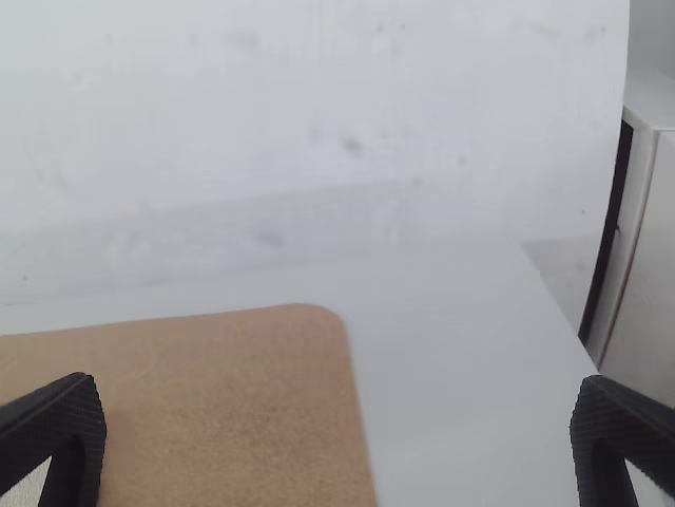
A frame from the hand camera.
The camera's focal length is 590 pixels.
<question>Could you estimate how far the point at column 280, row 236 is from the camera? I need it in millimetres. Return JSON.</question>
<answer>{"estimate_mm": 754}</answer>
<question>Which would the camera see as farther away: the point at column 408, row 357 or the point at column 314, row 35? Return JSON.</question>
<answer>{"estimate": "point at column 314, row 35"}</answer>
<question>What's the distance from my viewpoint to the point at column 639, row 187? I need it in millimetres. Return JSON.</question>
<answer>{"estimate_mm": 835}</answer>
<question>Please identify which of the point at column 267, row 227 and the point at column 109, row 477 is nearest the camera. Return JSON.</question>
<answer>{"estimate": "point at column 109, row 477"}</answer>
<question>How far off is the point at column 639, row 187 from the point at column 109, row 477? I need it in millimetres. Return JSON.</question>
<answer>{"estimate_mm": 858}</answer>
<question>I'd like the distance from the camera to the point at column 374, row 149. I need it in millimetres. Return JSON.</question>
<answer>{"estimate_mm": 698}</answer>
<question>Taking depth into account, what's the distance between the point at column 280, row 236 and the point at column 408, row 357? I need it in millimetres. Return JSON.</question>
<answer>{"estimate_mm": 365}</answer>
